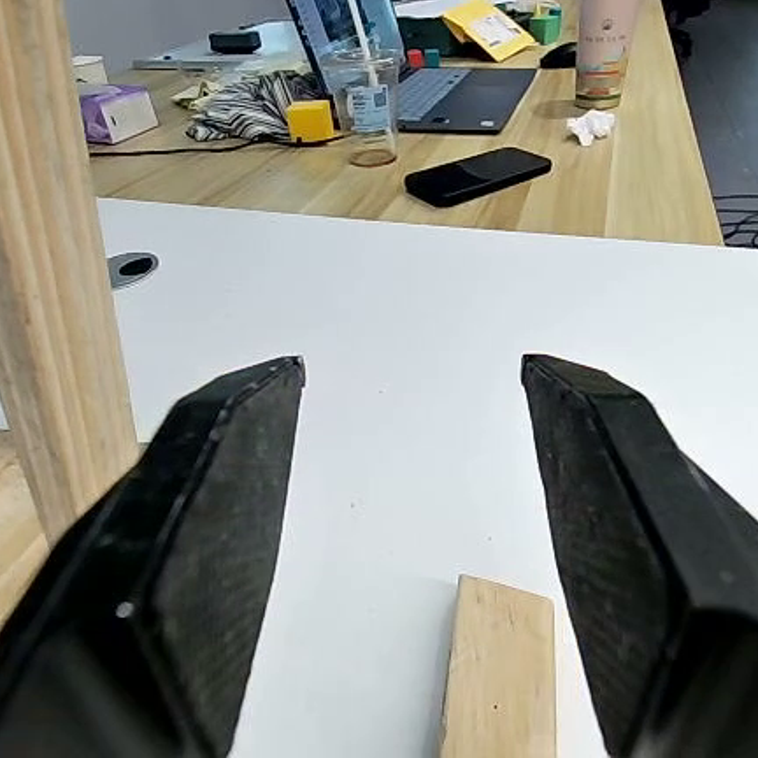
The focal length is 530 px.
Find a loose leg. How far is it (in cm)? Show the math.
Position in the image: (499, 688)
Endpoints: (450, 666), (555, 666)
Span in pixels = 555 - 450 = 105 px
True span ≈ 3.5 cm
Distance = focal length × true span / span in pixels = 530 × 3.5 / 105 = 17.7 cm
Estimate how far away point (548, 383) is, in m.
0.09
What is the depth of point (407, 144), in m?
0.72
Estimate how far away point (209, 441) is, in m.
0.07
